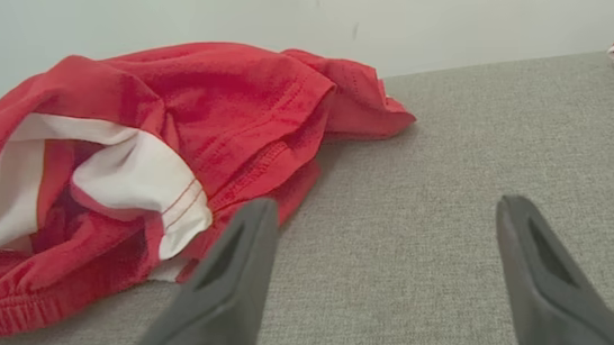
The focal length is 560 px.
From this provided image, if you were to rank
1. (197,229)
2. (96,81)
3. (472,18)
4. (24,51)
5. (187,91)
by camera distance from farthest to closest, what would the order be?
(24,51), (472,18), (187,91), (96,81), (197,229)

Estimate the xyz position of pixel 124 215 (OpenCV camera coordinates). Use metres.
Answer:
(-0.075, 0.018, 0.244)

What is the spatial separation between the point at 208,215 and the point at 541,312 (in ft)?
0.576

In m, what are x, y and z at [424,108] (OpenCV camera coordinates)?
(0.080, -0.044, 0.363)

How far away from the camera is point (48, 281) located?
240 millimetres

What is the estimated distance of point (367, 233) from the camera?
258 millimetres

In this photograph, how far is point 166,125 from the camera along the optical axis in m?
0.268

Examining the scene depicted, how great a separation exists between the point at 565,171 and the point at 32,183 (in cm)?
24.0

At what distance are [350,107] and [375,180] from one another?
4.4 cm

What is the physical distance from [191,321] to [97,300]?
20.7 cm

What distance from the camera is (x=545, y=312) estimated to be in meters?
0.076

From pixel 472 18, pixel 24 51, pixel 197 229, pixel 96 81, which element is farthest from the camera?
pixel 24 51

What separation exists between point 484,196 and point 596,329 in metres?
0.193

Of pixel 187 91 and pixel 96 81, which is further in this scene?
pixel 187 91

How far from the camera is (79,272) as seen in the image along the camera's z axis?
0.821 feet

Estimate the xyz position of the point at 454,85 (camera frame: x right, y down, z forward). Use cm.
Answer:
(10.9, -6.5, 39.3)

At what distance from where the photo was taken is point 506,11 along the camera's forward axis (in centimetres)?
54.5

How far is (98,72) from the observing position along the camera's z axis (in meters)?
0.257

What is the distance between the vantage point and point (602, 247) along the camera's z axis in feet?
0.687

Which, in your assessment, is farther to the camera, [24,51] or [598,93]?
[24,51]

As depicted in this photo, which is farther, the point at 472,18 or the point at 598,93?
the point at 472,18

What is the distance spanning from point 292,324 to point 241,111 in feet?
0.382

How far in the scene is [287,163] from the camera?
10.92 inches
